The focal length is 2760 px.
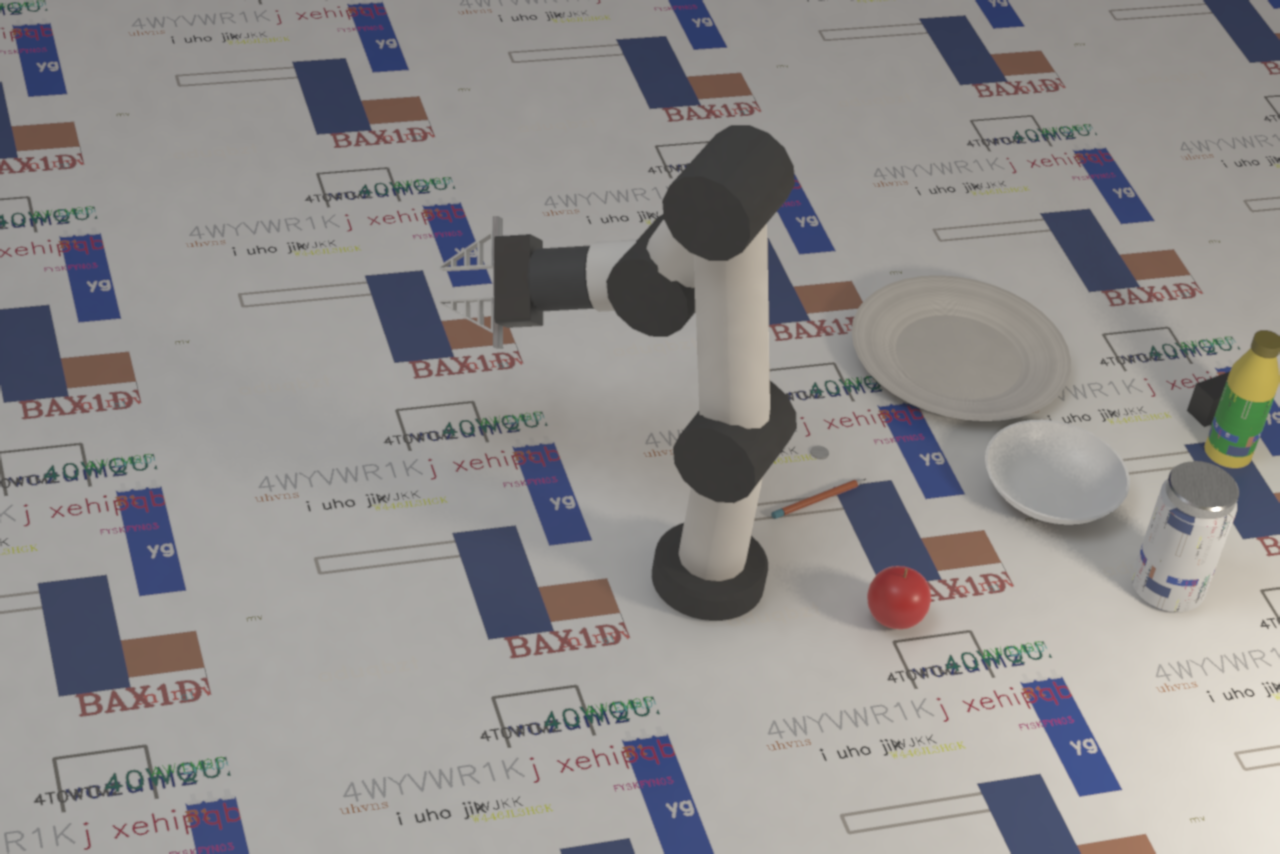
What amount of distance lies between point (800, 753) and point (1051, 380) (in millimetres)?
615

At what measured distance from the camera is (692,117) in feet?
10.626

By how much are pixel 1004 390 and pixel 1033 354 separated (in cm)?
6.9

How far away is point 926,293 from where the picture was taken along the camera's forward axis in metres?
3.024

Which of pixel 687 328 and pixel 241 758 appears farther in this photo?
pixel 687 328

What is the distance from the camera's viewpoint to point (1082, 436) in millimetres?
2854

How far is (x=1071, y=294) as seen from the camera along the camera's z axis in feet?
10.089

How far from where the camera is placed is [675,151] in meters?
3.185

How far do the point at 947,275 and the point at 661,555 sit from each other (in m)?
0.613

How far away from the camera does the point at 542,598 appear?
8.623 ft

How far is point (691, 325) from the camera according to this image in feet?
9.698

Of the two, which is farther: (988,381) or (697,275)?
(988,381)

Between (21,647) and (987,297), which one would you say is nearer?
(21,647)

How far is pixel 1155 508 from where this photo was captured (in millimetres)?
2672

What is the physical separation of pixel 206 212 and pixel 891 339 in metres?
0.755

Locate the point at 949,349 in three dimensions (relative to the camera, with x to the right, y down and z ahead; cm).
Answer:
(33.3, -8.3, 297.2)

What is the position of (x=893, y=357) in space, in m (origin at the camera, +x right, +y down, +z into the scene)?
(0.271, -0.074, 2.947)
